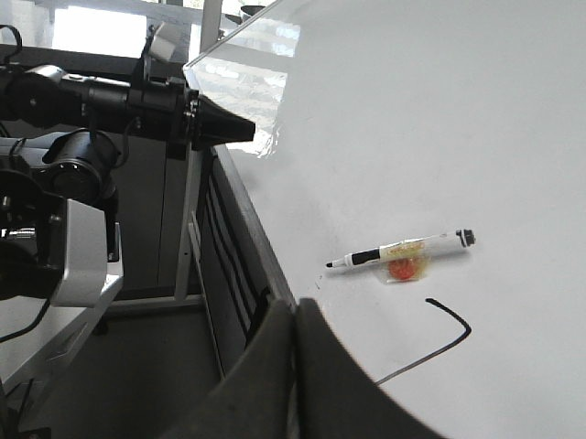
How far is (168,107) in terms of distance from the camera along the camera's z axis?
0.472 meters

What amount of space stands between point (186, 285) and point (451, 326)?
114.9 centimetres

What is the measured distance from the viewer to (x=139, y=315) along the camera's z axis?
140.7 centimetres

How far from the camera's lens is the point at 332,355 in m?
0.081

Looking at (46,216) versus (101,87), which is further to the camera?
(101,87)

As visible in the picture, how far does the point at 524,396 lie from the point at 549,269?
100mm

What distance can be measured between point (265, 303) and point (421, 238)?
0.185 m

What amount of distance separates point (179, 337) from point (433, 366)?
115.2cm

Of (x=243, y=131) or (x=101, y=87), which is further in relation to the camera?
(x=243, y=131)

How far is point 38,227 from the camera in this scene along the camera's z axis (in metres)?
0.284

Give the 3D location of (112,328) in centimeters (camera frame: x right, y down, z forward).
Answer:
(-55.3, 35.7, 135.3)

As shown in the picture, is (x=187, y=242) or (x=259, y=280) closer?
(x=259, y=280)

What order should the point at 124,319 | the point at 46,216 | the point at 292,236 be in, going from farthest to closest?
1. the point at 124,319
2. the point at 292,236
3. the point at 46,216

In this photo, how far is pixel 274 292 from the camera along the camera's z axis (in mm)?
453

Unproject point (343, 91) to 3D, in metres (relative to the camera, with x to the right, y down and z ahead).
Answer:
(0.065, -0.164, 0.622)

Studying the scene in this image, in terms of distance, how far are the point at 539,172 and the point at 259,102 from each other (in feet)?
1.464

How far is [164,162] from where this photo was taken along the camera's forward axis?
3.796 feet

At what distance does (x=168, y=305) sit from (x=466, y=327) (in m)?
1.218

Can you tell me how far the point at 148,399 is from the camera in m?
1.195

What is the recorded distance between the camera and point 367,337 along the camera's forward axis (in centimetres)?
39.0

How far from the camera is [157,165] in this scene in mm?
1158

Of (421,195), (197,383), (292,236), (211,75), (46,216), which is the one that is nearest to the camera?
(46,216)

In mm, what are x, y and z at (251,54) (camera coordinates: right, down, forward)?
(-84, -290, 839)
